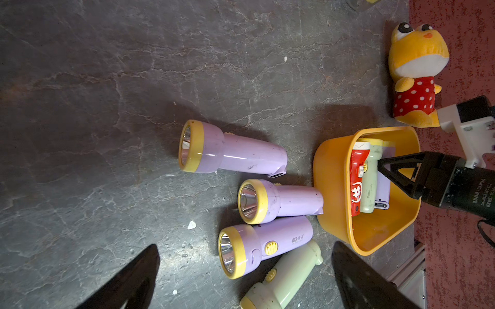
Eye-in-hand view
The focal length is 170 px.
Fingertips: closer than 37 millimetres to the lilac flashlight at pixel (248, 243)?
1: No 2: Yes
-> 1
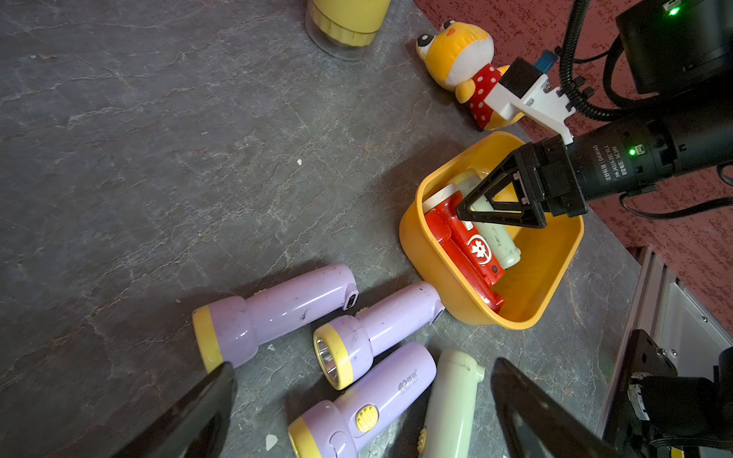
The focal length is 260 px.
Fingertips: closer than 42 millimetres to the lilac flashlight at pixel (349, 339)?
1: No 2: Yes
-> 1
